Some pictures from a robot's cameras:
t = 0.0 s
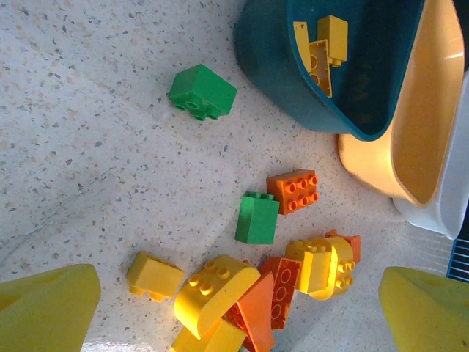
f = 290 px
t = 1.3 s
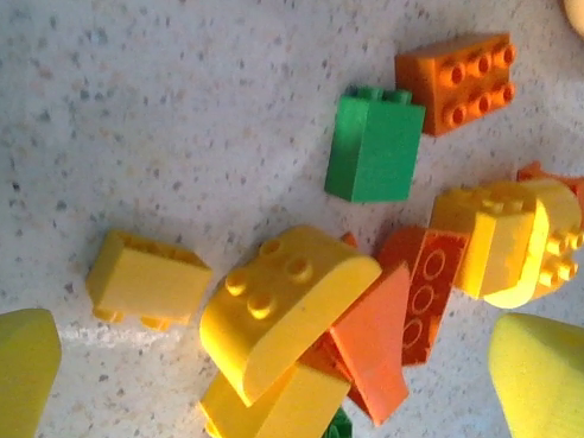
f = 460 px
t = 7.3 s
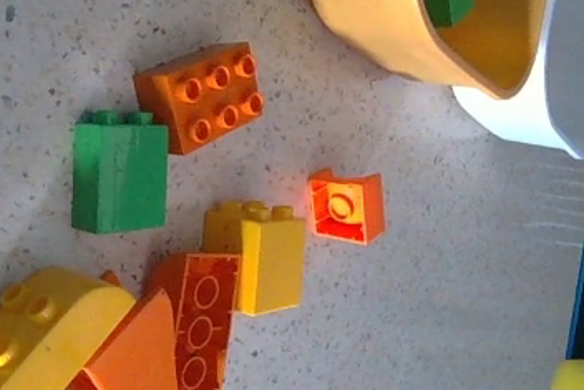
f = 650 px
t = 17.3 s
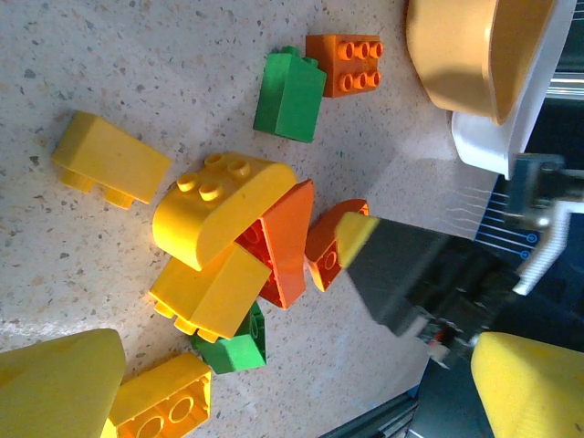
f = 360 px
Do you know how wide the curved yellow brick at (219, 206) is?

33 millimeters

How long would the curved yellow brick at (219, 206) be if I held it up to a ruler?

58 millimeters

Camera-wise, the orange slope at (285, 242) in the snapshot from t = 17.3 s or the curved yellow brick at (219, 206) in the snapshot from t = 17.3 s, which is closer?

The curved yellow brick

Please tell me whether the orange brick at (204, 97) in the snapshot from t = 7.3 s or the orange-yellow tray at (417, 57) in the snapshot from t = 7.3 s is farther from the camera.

The orange-yellow tray

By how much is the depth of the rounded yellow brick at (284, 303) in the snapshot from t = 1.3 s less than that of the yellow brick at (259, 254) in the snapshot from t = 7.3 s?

114 millimeters

